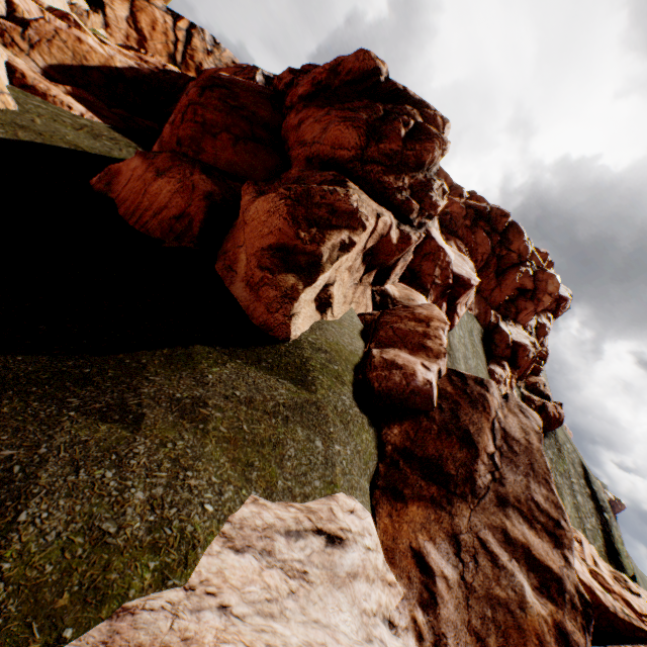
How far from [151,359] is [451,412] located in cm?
490

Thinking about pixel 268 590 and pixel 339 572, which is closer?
pixel 268 590

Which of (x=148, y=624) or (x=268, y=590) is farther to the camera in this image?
(x=268, y=590)

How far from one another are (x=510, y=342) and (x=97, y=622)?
170 ft

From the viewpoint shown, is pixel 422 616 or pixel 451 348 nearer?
pixel 422 616

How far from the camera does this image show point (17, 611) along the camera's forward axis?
203 centimetres

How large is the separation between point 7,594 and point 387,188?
8.93 meters

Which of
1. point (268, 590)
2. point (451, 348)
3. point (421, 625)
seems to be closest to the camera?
point (268, 590)

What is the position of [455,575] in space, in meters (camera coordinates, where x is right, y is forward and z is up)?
(1.60, 3.91, -3.05)

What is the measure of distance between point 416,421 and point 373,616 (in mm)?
2750

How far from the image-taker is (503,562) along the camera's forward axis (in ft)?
13.8

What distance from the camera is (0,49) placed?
20.0 m

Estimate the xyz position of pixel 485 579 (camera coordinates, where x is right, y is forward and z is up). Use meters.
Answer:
(1.99, 3.97, -3.14)

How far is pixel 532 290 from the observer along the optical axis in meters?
54.2

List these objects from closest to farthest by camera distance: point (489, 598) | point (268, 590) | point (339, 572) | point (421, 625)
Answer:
point (268, 590) < point (339, 572) < point (421, 625) < point (489, 598)

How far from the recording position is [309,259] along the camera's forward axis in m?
6.47

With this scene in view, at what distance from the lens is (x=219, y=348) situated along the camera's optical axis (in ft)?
16.8

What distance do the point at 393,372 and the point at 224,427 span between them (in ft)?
10.0

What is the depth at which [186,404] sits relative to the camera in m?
3.75

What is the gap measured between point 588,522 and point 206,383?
78.6 metres

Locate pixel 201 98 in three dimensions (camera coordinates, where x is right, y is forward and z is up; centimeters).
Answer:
(-404, 1073, 746)

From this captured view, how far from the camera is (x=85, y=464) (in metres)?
2.86

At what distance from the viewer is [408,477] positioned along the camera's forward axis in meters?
4.64
